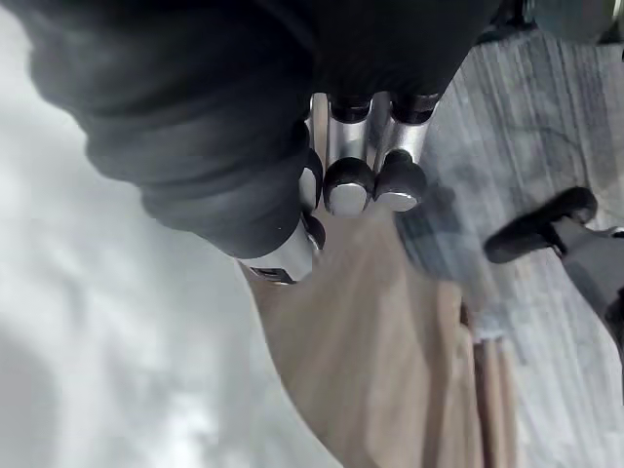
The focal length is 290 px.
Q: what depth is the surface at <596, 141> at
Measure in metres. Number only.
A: 0.476
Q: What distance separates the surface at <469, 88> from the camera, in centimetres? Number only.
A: 49.3
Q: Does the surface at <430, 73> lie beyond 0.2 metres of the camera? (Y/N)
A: N
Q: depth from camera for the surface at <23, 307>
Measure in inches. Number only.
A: 2.9
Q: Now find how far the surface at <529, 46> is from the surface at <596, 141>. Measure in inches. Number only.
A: 7.7
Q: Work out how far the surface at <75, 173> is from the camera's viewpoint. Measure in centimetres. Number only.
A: 9.7
